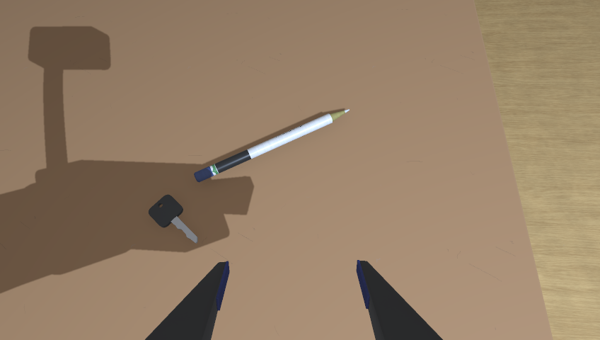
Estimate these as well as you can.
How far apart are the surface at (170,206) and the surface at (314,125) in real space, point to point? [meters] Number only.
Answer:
0.141
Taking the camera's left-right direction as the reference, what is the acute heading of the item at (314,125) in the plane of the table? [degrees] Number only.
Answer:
25
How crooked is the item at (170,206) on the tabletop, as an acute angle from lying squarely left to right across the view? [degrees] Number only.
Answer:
42
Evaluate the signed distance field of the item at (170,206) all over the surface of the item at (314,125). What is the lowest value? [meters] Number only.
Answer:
0.023
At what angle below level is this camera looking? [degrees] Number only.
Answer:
61
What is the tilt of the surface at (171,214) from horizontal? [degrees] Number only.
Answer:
1
